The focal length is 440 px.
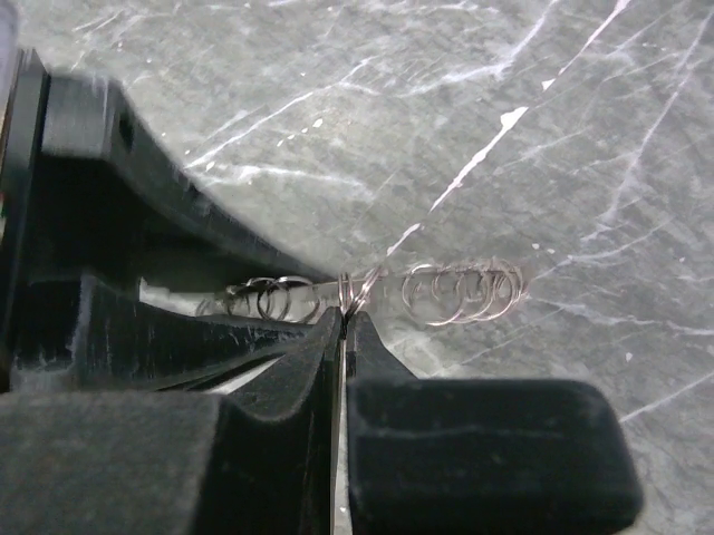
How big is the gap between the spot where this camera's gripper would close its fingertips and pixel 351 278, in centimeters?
14.8

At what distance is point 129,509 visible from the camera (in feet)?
0.096

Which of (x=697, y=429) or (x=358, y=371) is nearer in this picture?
(x=358, y=371)

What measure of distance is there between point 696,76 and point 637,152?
0.232 ft

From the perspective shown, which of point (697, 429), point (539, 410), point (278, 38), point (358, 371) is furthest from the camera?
point (278, 38)

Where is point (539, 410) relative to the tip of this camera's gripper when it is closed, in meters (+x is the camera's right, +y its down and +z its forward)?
(0.017, -0.005, -0.116)

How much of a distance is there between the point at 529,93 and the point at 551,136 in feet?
0.116

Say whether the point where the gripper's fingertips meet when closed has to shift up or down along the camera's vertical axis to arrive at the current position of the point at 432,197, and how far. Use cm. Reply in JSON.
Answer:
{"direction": "up", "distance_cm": 6.3}

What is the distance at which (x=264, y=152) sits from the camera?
1.020 ft

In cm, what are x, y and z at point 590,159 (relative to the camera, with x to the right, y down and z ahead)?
(15.6, -7.2, 30.1)

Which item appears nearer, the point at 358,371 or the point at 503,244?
the point at 358,371

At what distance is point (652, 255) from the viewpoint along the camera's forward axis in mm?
292

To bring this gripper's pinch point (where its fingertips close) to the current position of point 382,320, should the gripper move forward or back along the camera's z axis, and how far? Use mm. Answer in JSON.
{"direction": "forward", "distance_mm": 144}

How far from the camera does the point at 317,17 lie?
0.321 meters

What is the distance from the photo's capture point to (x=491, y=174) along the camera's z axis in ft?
0.993

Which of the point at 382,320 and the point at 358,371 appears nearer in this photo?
the point at 358,371

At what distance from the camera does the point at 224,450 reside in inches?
1.26

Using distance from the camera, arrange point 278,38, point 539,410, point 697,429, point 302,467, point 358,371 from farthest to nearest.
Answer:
point 278,38, point 697,429, point 358,371, point 302,467, point 539,410

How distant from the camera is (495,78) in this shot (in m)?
0.311

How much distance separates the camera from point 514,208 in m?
0.299

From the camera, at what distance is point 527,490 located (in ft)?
0.099

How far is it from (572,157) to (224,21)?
0.271 m

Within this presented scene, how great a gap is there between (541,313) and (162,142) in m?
0.291

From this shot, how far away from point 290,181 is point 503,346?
18.3 centimetres

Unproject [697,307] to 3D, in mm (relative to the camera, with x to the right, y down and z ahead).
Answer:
(220, 28, 287)

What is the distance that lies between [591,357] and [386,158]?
19.1 centimetres

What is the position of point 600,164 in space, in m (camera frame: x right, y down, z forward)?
(0.162, -0.069, 0.300)
